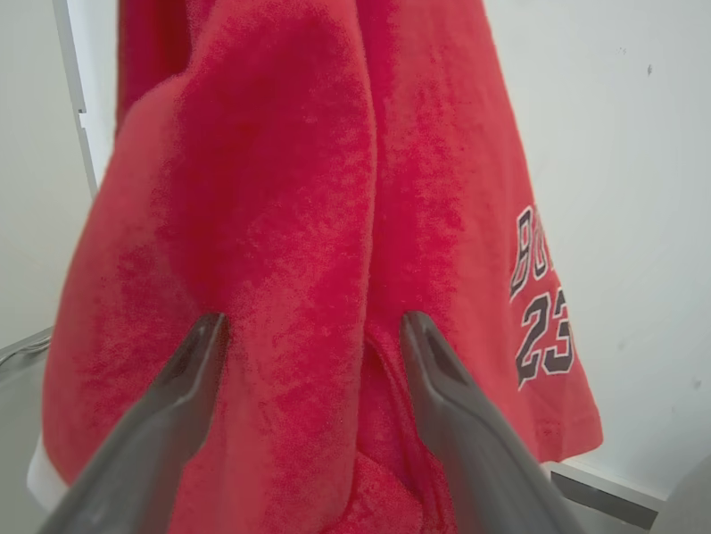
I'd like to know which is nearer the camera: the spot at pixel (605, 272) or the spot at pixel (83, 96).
The spot at pixel (605, 272).
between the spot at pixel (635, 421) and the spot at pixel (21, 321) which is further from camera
The spot at pixel (21, 321).
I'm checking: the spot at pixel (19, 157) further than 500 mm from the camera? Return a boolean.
True
